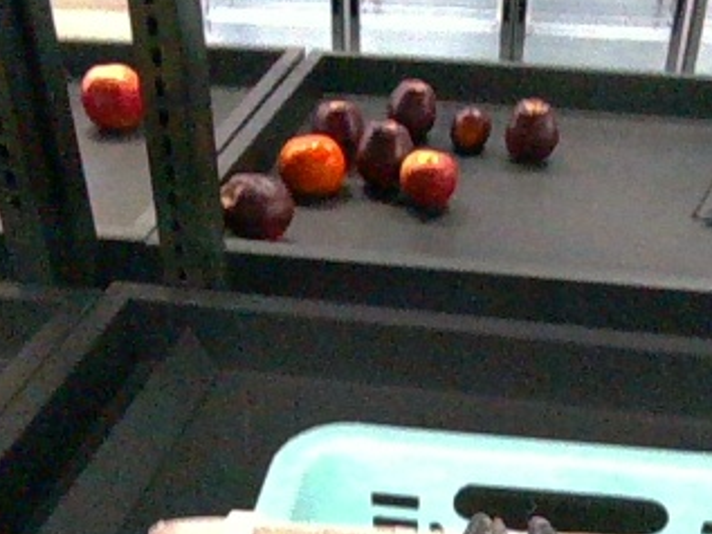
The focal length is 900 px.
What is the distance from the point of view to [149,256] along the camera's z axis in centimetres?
92.8

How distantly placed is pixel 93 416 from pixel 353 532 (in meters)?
0.575

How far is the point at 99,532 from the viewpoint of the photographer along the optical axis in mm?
646

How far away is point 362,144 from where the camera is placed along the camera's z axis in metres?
1.238

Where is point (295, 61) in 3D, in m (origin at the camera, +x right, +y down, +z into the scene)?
(-0.095, -0.332, 1.512)

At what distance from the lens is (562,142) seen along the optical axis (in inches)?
55.12

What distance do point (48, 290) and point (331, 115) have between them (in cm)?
54.6

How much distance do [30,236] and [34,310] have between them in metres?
0.069

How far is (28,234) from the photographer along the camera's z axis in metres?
0.864

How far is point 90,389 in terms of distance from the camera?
0.762 metres

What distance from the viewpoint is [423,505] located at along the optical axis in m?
0.449

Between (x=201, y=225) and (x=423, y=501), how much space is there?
438 mm

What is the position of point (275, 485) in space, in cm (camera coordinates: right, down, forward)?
(-3.8, 10.4, 42.2)

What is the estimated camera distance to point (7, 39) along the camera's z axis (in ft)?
2.571

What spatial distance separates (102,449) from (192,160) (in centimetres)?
25.3

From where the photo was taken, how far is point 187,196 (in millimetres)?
806

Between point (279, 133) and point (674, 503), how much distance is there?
3.162 ft

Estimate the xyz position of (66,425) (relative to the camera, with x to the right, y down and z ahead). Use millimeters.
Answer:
(-231, 128, 726)
